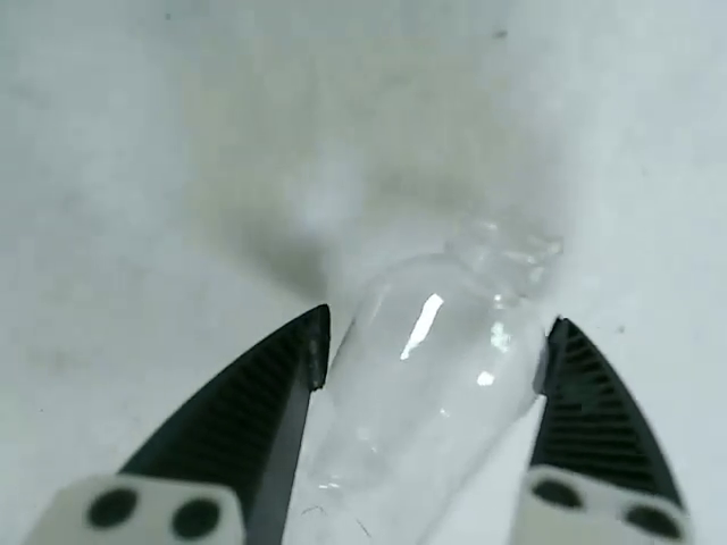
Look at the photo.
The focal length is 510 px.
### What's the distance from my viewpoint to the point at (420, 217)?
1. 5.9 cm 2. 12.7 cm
2

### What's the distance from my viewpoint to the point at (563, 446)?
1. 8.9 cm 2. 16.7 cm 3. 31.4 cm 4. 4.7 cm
1

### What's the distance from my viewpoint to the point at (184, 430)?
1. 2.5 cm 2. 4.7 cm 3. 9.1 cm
3

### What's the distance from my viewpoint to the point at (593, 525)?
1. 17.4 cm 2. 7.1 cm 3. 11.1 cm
2

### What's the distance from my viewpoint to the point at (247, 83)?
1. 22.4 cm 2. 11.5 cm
2

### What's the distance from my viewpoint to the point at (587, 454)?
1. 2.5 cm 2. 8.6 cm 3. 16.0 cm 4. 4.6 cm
2

